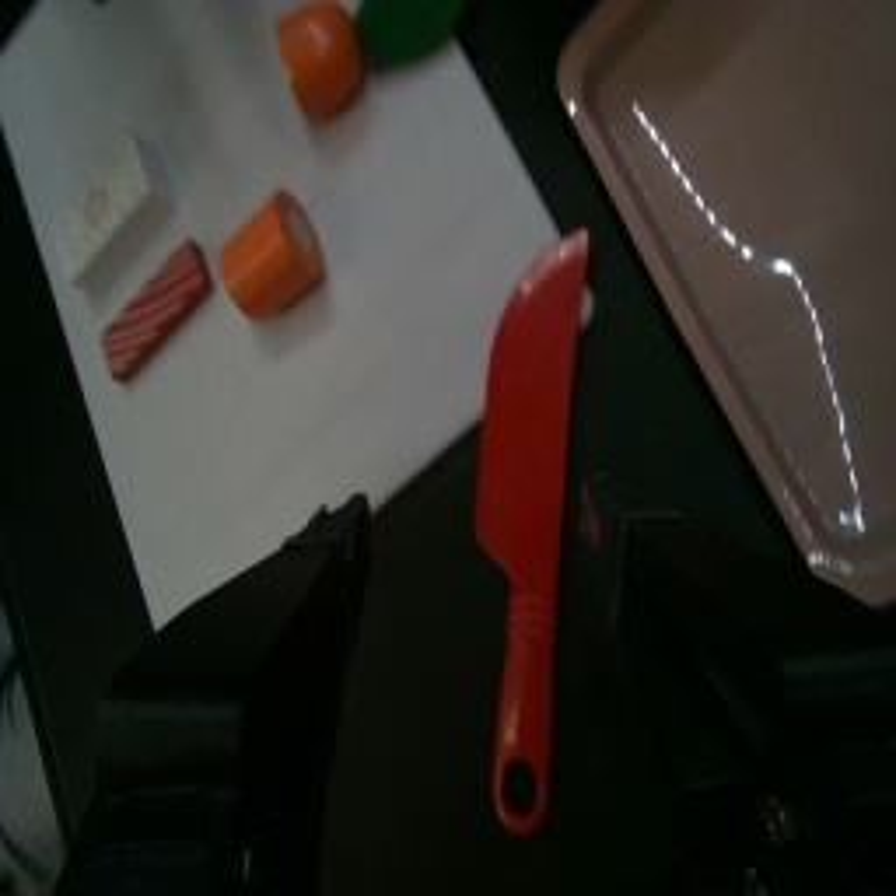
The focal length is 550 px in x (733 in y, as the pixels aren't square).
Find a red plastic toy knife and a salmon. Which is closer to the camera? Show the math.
Red plastic toy knife: pixel (530, 491), depth ≈ 24.7 cm
Salmon: pixel (155, 309), depth ≈ 32.0 cm
Comparison: 24.7 < 32.0
Closer to the camera: red plastic toy knife
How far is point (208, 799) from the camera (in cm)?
7.0
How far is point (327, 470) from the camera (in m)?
0.286
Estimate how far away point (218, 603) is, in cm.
9.1
